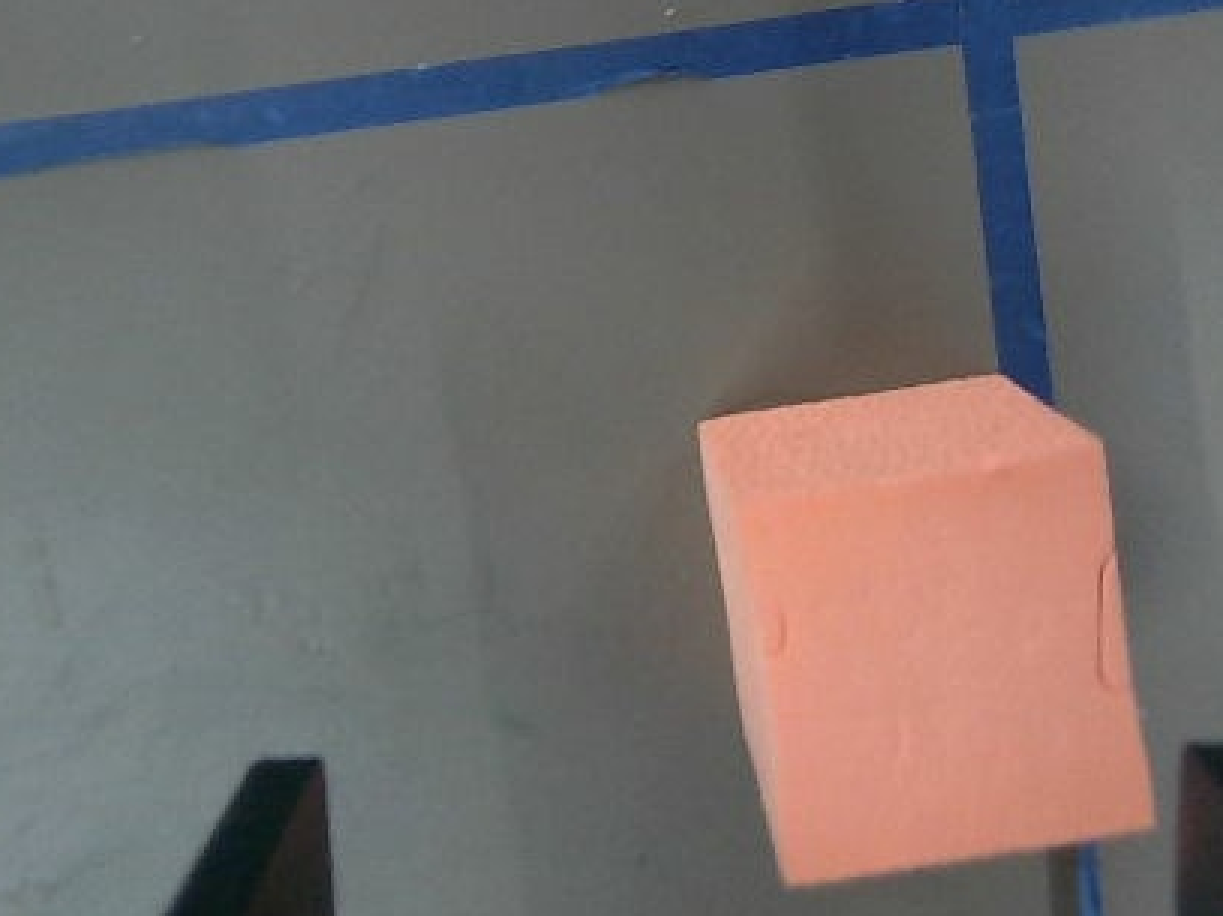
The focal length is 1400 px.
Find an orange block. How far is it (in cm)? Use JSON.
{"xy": [911, 539], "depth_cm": 20.9}
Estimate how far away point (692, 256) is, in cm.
26.3
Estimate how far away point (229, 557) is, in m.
0.266
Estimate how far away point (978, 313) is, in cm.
26.6
